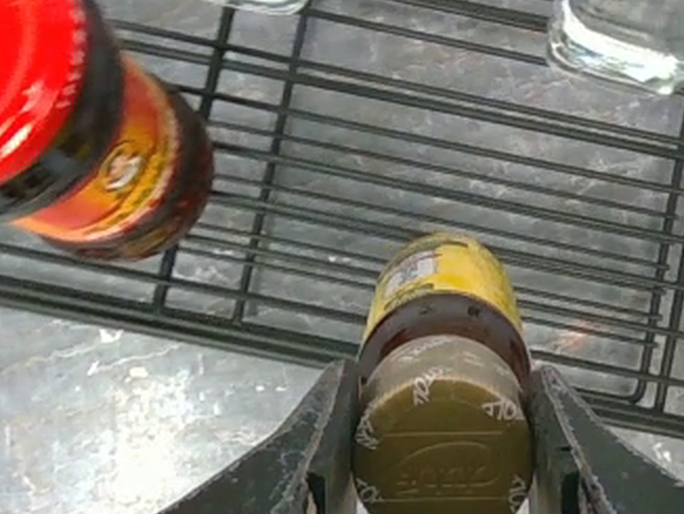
Query: What's the distance from my viewpoint to the spot at pixel (504, 152), in centimetres?
Result: Maybe 43.8 cm.
Query: Is the spot at pixel (462, 87) less than 30 cm out from the lens? Answer yes or no.
Result: no
Query: In this image, is the spot at pixel (93, 479) over 90 cm away from the camera? Answer yes or no.
Result: no
Query: distance camera the spot at pixel (357, 66)
Use centimetres.
Result: It's about 45.0 cm away.
Query: Roughly how far is the spot at pixel (462, 87) from the spot at pixel (93, 479) in the actual scene, in centimetres?
Result: My estimate is 28.4 cm.
Query: Camera-to-spot at pixel (215, 135) range, in centimetres?
Result: Maybe 45.3 cm.
Query: How far apart are the spot at pixel (261, 412) and the spot at pixel (504, 152) in real space, point to point, in centimetres?
Result: It comes to 18.9 cm.
Query: Along the viewing direction, how far away is the spot at pixel (294, 51), in centimetres?
Result: Its depth is about 44.8 cm.
